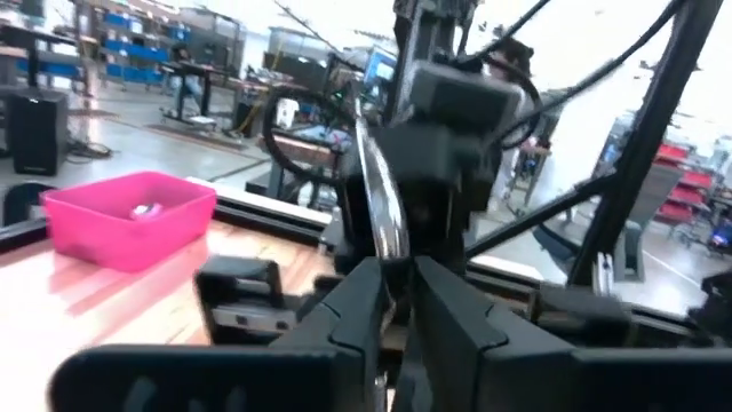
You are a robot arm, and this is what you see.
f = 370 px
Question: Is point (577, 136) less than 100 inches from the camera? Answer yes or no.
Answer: No

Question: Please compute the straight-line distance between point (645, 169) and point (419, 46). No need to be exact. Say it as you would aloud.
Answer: Sixteen inches

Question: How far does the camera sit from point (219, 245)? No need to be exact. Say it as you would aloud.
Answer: Twenty-one inches

